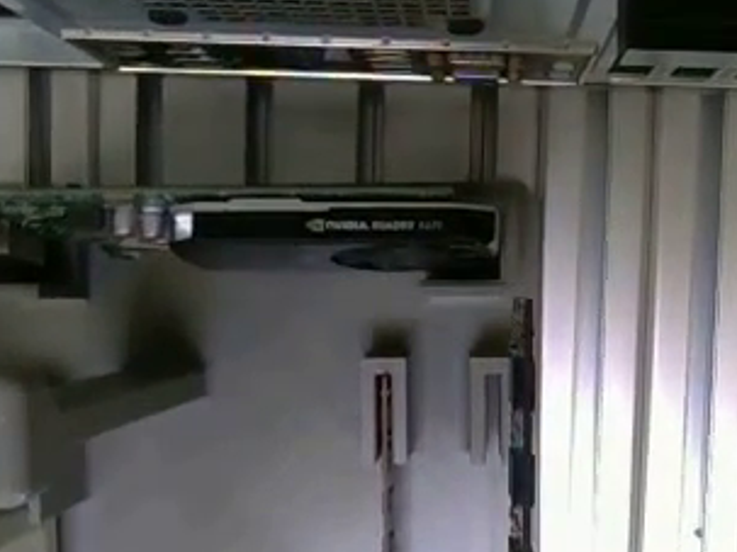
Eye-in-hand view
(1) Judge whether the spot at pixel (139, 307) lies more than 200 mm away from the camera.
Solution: Yes
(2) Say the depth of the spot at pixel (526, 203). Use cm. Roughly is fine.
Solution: Approx. 33 cm
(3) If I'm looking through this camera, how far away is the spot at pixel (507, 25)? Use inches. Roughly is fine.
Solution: Approx. 10 in
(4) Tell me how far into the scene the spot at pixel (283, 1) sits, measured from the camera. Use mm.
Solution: Approx. 257 mm
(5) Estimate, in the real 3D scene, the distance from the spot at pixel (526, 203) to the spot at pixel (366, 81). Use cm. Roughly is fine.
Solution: Approx. 7 cm
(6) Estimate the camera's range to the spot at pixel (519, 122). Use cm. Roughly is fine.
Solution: Approx. 33 cm
